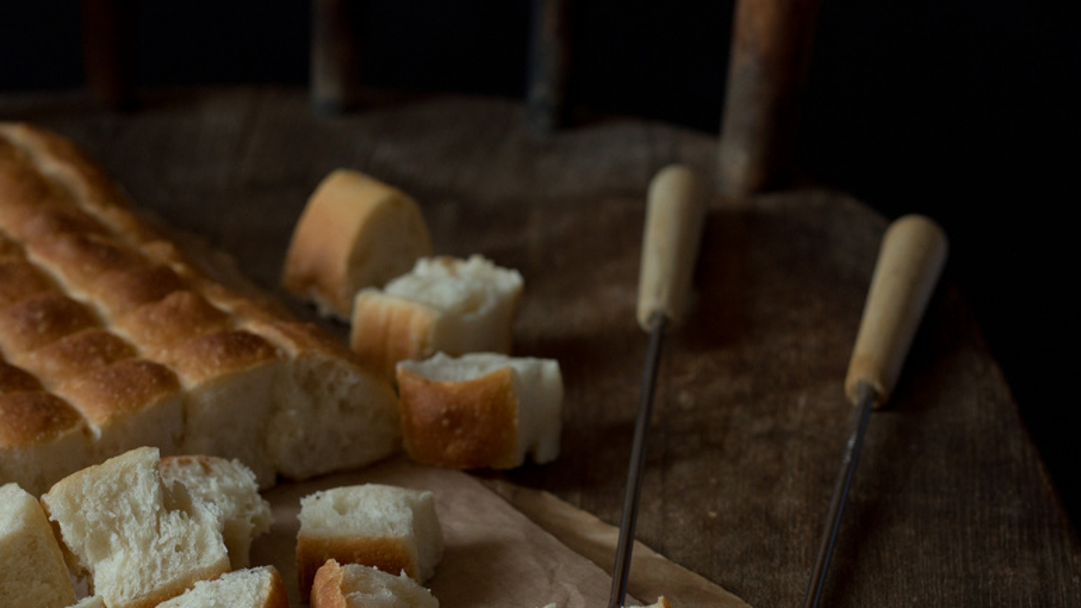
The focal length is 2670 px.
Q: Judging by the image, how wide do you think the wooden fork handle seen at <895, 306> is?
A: For the wooden fork handle seen at <895, 306>, the width is 0.016 metres.
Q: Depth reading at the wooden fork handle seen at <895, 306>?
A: Along the camera's viewing axis, the wooden fork handle seen at <895, 306> is 0.761 metres out.
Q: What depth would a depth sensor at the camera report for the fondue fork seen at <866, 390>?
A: The camera sees the fondue fork seen at <866, 390> at a depth of 0.732 metres.
